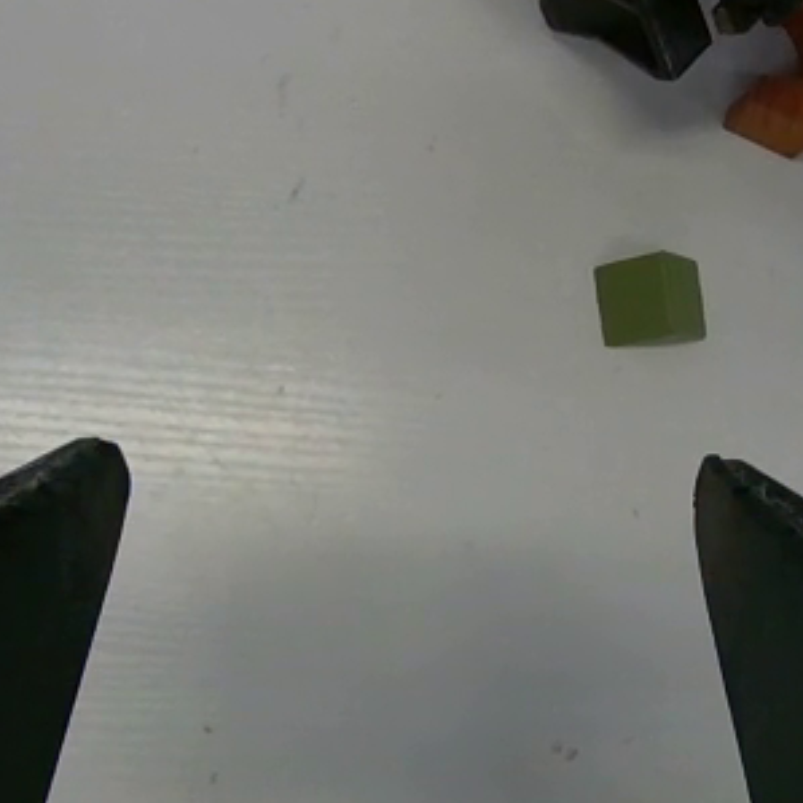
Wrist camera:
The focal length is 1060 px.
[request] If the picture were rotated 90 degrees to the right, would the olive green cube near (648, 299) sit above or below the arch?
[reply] Above.
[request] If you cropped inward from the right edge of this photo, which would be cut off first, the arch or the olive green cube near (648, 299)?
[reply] The arch.
